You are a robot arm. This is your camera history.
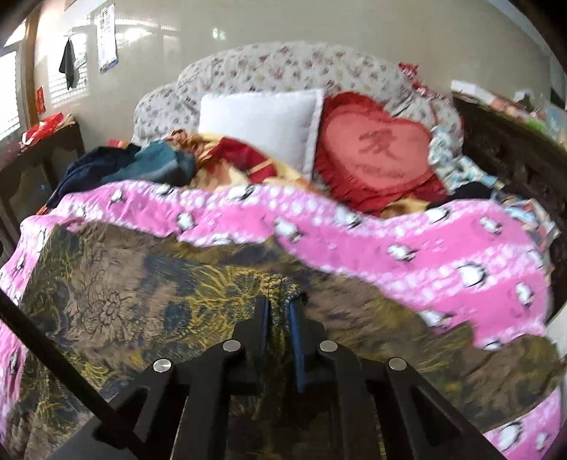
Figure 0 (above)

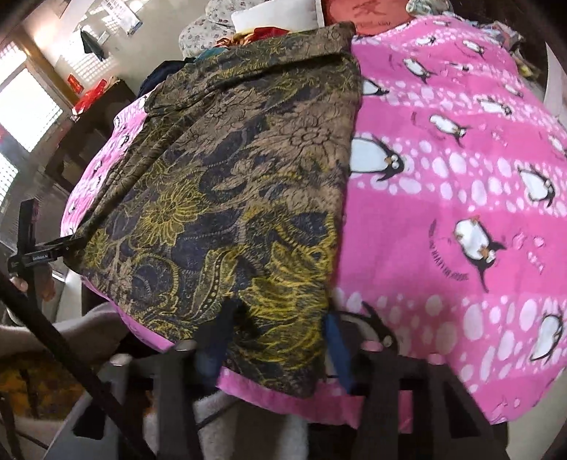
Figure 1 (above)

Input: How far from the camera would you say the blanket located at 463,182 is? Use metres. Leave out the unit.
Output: 0.141
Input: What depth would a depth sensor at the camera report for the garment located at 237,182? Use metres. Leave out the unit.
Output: 0.188
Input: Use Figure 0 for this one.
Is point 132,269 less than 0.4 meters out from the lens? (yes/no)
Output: Yes.
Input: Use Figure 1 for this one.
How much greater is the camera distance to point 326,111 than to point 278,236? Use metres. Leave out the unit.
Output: 0.048
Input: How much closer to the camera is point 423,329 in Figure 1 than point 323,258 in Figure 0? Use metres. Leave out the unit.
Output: 0.200
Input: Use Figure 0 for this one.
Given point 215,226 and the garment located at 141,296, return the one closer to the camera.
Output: garment located at 141,296
